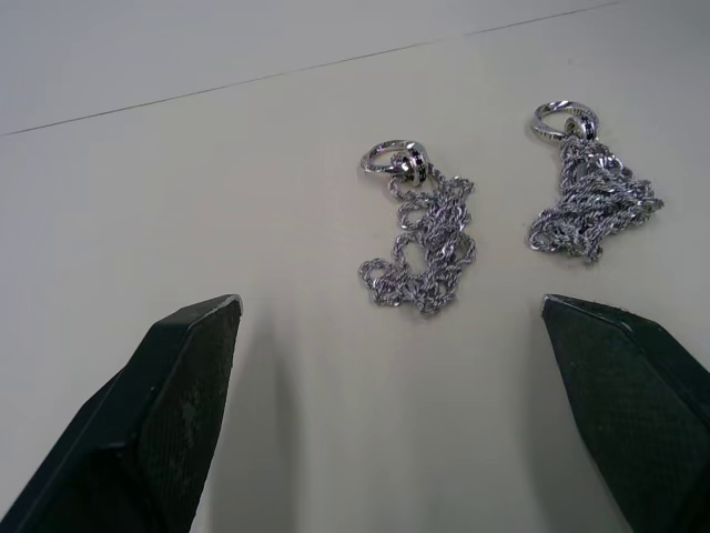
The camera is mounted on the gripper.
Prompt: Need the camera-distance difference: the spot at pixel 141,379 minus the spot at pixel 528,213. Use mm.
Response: -64 mm

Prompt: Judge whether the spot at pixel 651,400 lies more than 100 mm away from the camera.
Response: no

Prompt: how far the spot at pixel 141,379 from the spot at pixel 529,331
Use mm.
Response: 86 mm

